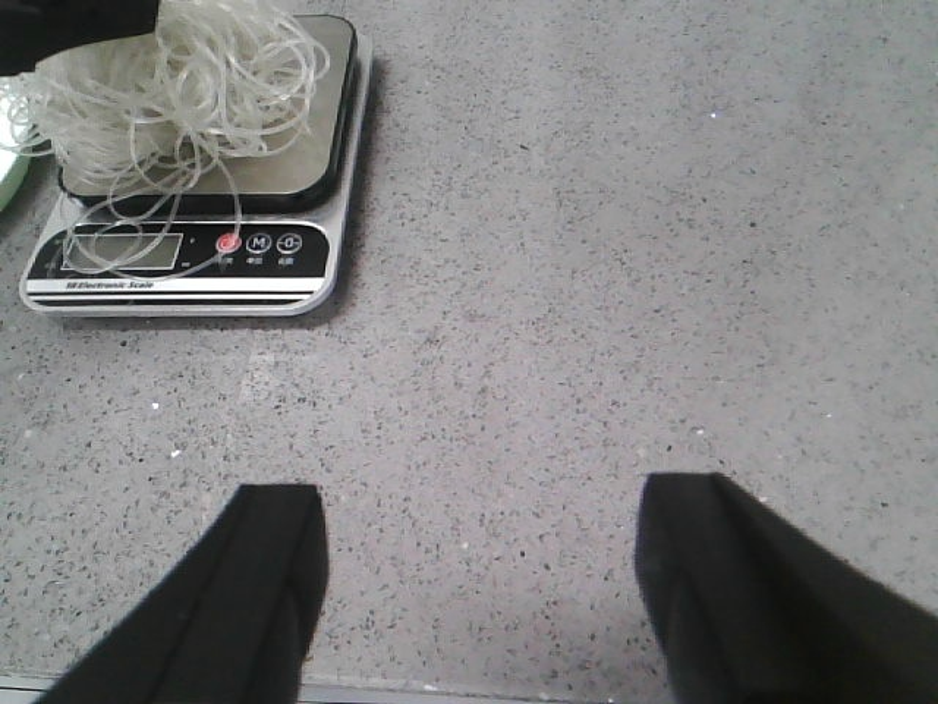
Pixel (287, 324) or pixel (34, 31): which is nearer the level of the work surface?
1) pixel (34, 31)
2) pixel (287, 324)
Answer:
2)
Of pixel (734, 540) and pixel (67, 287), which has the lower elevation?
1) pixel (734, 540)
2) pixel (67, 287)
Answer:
2)
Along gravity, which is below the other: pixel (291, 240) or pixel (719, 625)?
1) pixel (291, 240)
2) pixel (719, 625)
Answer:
1)
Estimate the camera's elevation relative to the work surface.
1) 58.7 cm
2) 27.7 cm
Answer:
2)
